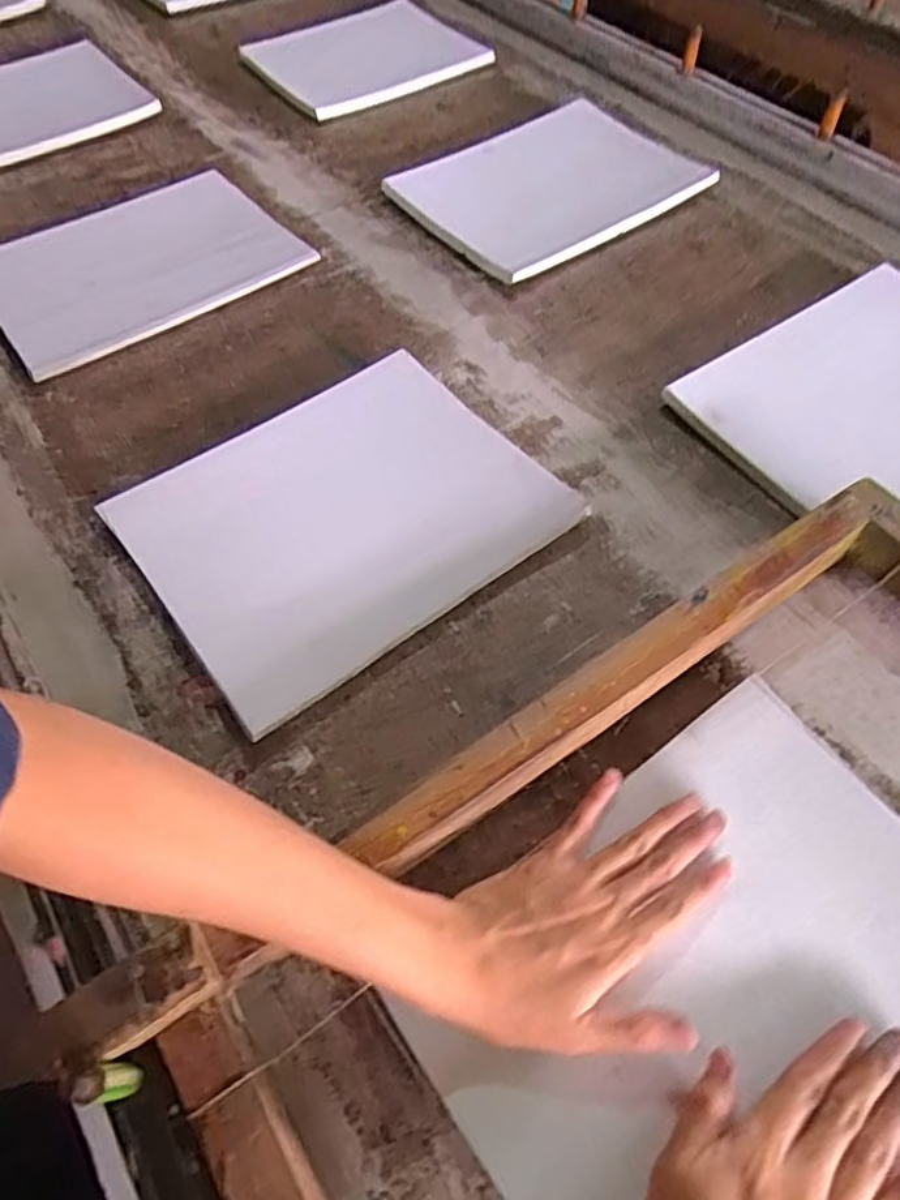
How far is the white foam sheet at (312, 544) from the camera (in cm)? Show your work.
Endpoints: (185, 640), (497, 429)
Real size ≈ 26.7 cm
Size in pixels = √((497 − 185)² + (640 − 429)²) = 377 px
Focal length ≈ 730 px
Depth = focal length × real size / size in pixels = 730 × 26.7 / 377 = 51.7 cm
